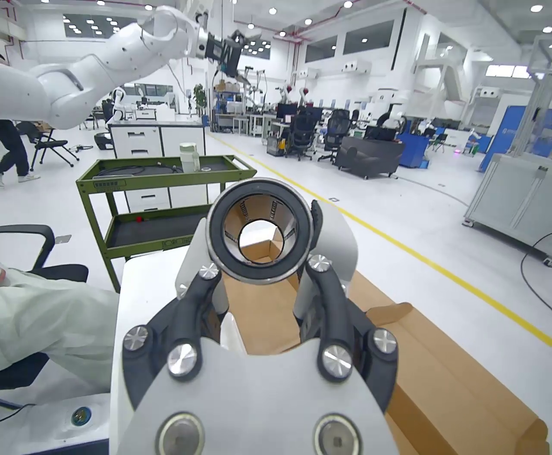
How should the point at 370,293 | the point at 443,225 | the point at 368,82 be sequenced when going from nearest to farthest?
the point at 370,293
the point at 443,225
the point at 368,82

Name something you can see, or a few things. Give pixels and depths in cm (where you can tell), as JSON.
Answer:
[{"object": "hollow metal cylinder", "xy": [258, 187]}, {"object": "green cart", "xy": [163, 180], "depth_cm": 85.2}]

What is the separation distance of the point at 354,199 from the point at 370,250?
1179 mm

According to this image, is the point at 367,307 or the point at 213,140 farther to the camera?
the point at 213,140

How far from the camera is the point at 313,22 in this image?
630.7 cm

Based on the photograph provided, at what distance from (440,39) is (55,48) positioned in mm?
10486

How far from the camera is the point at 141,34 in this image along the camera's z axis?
44.7 centimetres

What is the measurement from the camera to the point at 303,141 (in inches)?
170.82

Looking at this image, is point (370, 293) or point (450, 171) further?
point (450, 171)

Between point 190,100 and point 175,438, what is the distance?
7.18m

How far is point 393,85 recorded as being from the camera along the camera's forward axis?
528.6cm

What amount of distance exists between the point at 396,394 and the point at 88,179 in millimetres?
1146

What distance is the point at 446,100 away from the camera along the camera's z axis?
5.33 meters

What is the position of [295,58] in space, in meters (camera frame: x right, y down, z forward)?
(0.862, -5.305, 6.632)

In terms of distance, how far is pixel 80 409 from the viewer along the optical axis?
47.6 cm

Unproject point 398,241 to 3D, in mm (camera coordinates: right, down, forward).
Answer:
(1220, 222, 1915)

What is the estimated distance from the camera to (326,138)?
4.34 m

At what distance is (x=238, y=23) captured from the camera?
6.11m
